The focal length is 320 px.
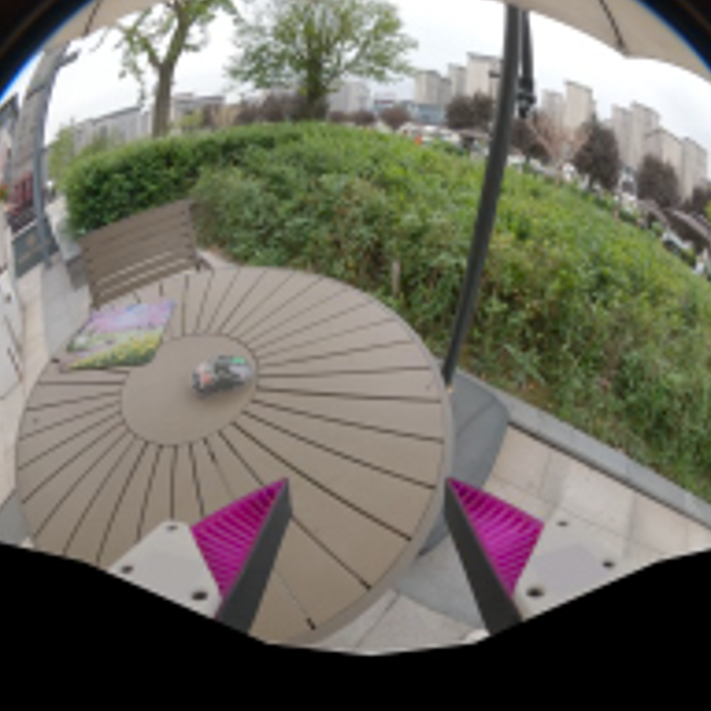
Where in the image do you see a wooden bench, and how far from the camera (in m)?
(135,246), 0.993 m

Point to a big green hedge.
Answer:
(512, 264)

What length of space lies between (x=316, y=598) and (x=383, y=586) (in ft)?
0.23

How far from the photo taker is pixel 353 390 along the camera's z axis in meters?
0.49

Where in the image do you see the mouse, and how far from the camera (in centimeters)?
(224, 375), 46.3 centimeters

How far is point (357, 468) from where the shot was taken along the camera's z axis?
38.8cm

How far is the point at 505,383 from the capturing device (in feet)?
5.35

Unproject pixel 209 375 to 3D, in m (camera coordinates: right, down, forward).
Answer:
(-0.222, 0.030, 0.455)

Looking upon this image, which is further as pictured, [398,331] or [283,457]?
[398,331]

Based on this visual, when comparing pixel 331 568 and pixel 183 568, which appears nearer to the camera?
pixel 183 568

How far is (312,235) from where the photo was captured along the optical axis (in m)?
2.21

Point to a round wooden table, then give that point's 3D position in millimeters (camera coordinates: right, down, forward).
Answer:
[272,449], at (-109, 122, 401)

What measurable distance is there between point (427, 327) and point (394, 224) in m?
0.66

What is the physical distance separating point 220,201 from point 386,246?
1664mm

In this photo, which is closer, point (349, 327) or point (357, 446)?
point (357, 446)

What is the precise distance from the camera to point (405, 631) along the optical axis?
779mm

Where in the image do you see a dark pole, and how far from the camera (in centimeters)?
[494, 179], 72.7 centimeters

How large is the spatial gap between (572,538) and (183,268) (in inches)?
55.02

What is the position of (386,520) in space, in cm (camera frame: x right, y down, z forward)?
(3.4, 18.8, 33.5)

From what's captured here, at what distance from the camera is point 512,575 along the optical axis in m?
0.07

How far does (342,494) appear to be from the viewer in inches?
14.12

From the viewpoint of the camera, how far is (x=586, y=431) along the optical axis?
1361 millimetres
